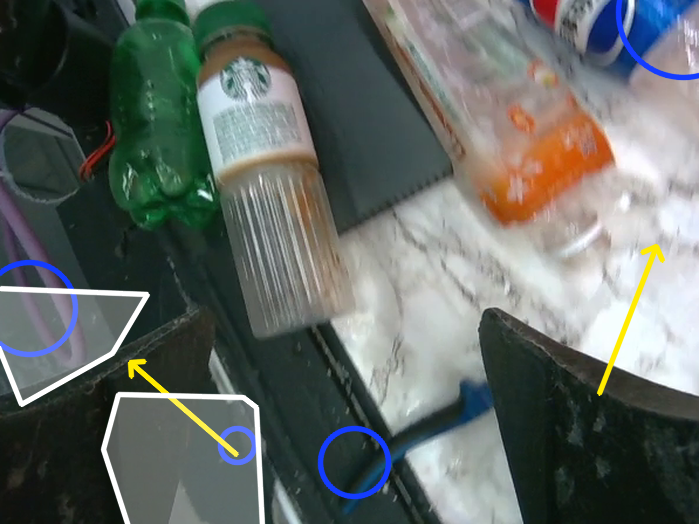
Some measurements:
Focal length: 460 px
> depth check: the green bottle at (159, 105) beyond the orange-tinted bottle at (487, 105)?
Yes.
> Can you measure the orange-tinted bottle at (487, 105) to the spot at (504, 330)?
133 millimetres.
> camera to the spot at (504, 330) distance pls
123 millimetres.
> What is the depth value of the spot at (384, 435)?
268 millimetres.
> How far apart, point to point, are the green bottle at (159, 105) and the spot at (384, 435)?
224 millimetres.
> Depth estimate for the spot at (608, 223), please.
243 millimetres.
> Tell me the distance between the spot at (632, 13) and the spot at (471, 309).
159 millimetres.
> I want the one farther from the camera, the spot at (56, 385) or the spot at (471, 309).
The spot at (471, 309).
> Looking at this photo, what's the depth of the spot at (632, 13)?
192 millimetres.
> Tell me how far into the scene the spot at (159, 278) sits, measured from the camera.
308 millimetres.
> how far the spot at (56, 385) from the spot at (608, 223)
253 millimetres.
